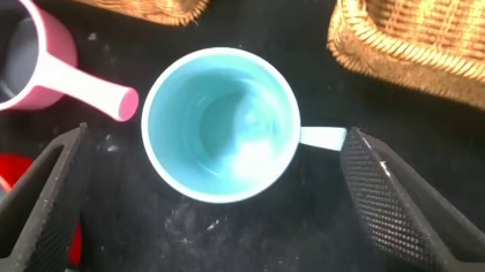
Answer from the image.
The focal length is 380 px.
need width of the cup The cup: about 7.9cm.
Camera distance of the cup? 27.9cm from the camera.
